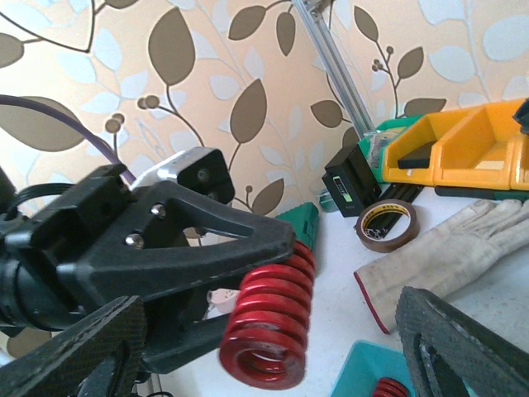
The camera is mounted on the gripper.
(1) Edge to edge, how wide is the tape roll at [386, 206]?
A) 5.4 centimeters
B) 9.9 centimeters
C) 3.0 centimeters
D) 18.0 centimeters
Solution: B
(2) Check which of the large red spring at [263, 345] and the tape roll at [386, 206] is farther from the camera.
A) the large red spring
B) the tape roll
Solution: B
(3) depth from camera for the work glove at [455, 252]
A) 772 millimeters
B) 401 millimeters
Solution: B
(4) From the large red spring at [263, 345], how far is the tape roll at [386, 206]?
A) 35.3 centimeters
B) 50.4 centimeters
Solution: B
